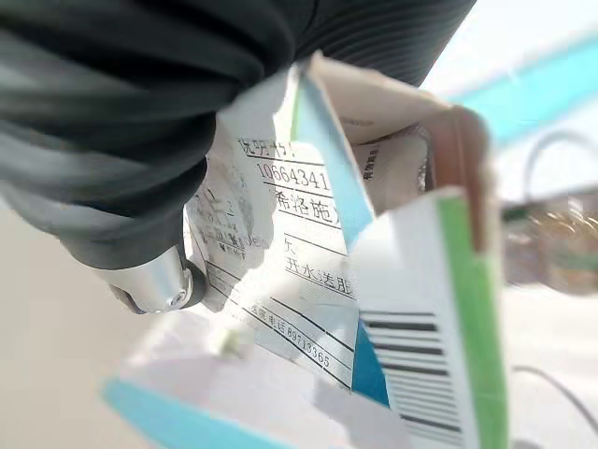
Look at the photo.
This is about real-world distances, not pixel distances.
From the spot at 471,27 to the spot at 554,219 it is 12.4cm.
Compared with the spot at 471,27, the spot at 554,219 is farther from the lens by 4.3cm.
From the look of it, the spot at 454,51 is 14.0cm from the camera.
The range from the camera to the spot at 443,82 is 15.0cm.
Measured in 3D, the distance from the spot at 454,51 to the spot at 443,82 is 1.4cm.
